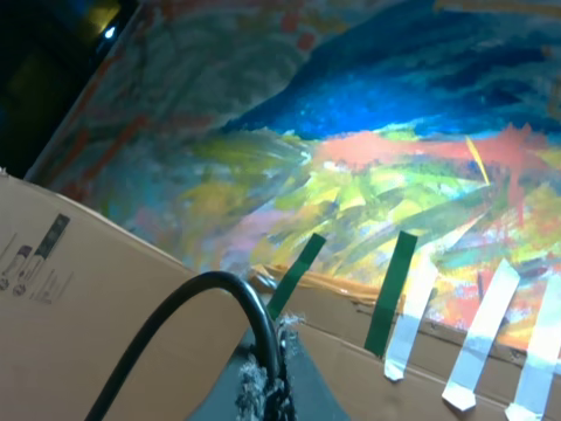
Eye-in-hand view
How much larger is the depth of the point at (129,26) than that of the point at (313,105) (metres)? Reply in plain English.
Taking the point at (313,105) as the reference, the point at (129,26) is farther away by 0.81 m.
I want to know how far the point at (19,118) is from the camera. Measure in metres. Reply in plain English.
The image puts the point at (19,118) at a depth of 2.13 m.
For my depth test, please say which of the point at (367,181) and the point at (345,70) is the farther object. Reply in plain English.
From the camera's viewpoint, the farther of the point at (367,181) and the point at (345,70) is the point at (345,70).
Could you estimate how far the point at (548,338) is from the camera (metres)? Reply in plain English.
The point at (548,338) is at a depth of 0.76 m.
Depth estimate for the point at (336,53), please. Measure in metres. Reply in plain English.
Relative to the camera, the point at (336,53) sits at a depth of 1.36 m.
